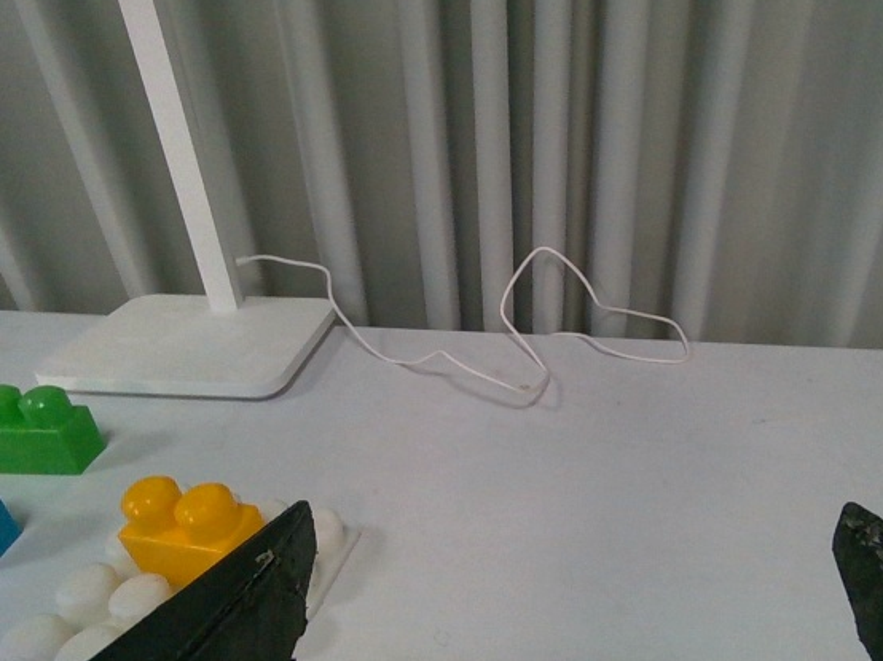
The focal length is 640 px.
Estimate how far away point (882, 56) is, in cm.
48.2
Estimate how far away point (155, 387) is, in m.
0.50
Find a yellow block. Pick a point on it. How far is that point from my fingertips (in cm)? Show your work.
Where the fingertips would meet: pixel (560, 518), depth: about 10.0 cm
Yellow block: pixel (176, 535), depth: about 30.0 cm
Ahead = object depth - fingertip depth = 30.0 - 10.0 = 20.0 cm
Right of the fingertips: about -16.7 cm
Down from the fingertips: about 5.4 cm
Total distance = sqrt(ahead^2 + right^2 + down^2) = sqrt(20.0^2 + (-16.7)^2 + 5.4^2) = 26.6 cm
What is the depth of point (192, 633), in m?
0.07
